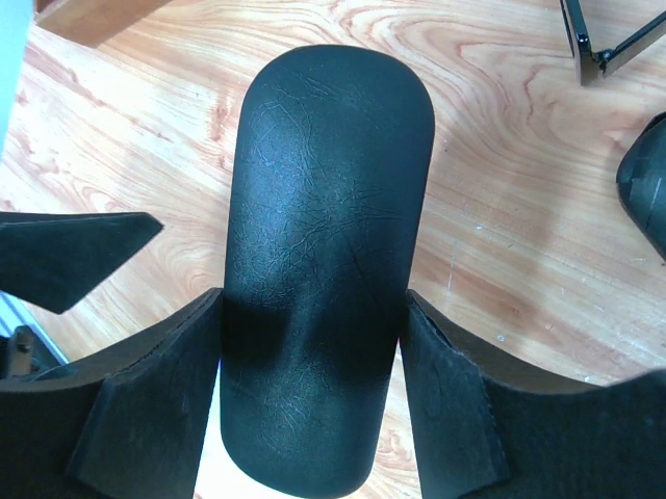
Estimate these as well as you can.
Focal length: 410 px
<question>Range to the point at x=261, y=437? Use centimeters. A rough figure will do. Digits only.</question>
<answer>13</answer>
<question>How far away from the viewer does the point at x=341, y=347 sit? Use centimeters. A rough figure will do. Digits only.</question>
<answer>12</answer>
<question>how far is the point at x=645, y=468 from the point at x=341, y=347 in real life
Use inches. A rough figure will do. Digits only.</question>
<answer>3</answer>
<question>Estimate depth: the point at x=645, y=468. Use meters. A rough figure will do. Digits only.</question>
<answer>0.04</answer>
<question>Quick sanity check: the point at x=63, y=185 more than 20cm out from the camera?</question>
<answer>Yes</answer>
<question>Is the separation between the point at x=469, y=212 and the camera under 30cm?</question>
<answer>Yes</answer>
